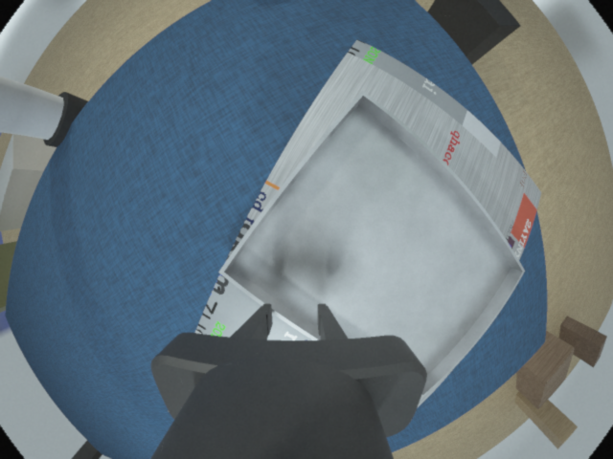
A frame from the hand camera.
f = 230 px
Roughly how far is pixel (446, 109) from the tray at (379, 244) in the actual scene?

approx 6.2 in

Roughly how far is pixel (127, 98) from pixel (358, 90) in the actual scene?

Best guess: 10.3 in.

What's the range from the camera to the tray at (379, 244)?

I'd estimate 7.4 in.

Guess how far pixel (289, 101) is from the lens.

7.0 in from the camera.

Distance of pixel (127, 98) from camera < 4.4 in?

no

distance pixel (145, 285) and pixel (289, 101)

About 9.4 in, straight-line.

